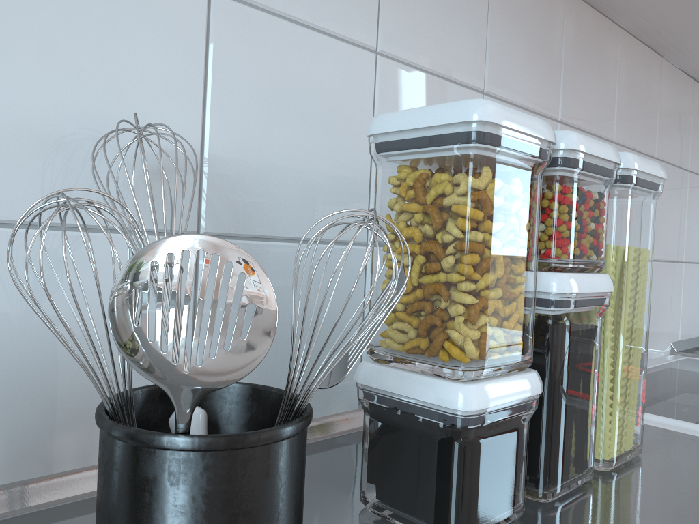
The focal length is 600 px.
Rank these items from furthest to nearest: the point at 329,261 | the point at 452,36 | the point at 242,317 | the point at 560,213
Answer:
the point at 452,36, the point at 329,261, the point at 560,213, the point at 242,317

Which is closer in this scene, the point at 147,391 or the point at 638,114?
the point at 147,391

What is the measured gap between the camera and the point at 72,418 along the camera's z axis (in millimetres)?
400

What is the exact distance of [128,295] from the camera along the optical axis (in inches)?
8.1

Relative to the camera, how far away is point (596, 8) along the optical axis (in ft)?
2.98

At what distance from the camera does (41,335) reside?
384 millimetres

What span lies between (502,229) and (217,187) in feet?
0.73

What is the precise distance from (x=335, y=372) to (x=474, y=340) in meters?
0.11

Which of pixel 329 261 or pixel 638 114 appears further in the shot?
pixel 638 114

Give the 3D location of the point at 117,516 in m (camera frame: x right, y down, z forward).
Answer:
(-0.08, 0.10, 0.24)

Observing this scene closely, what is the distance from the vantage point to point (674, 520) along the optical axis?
1.34 ft

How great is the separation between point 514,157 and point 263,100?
0.73ft

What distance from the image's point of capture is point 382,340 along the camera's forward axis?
39 cm

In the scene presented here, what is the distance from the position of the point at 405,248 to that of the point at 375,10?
12.1 inches

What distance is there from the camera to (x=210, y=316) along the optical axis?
207 millimetres

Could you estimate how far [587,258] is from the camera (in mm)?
443

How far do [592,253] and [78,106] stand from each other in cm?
37

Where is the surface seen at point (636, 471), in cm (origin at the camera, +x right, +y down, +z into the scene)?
(25, 18, 50)

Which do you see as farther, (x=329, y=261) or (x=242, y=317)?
(x=329, y=261)

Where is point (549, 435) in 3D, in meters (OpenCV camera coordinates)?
(0.15, 0.13, 0.42)

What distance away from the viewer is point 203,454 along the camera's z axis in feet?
0.76

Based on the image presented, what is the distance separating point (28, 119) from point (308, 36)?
0.82 feet

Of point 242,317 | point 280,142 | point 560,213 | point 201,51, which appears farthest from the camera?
point 280,142
